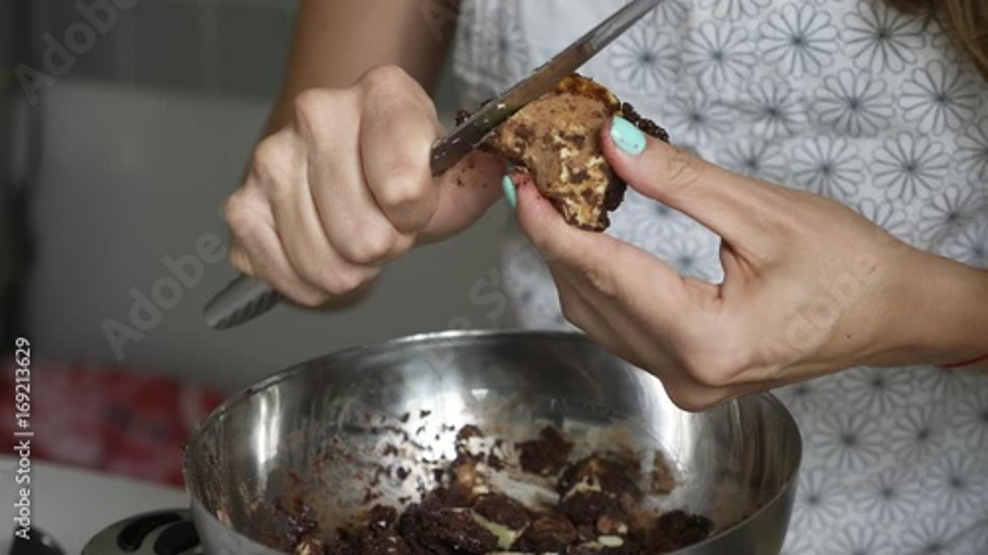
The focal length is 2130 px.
Q: how big is the stainless steel mixing bowl lengthwise
[a] 4.9 inches [b] 9.3 inches [c] 17.6 inches
A: b
Q: Work out how far the stainless steel mixing bowl is from the camera's viewpoint.
[a] 19.3 inches [b] 33.4 inches
A: b
